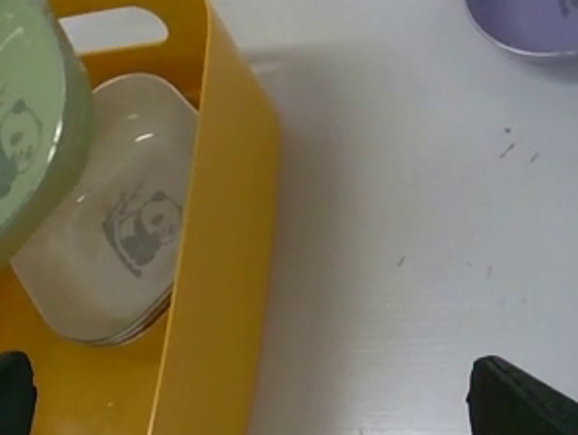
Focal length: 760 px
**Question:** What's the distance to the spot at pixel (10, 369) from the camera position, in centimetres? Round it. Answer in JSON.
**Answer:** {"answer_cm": 14}

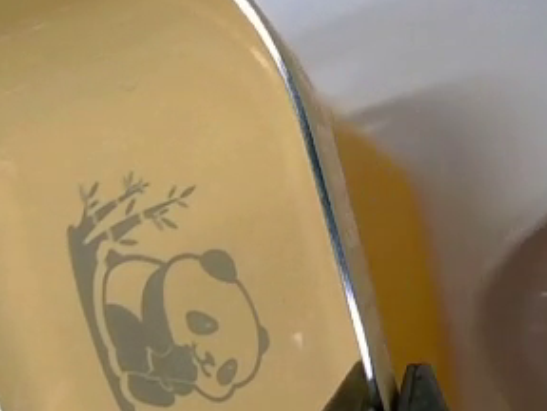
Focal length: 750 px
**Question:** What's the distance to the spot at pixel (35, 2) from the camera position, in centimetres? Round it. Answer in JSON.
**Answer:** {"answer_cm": 19}

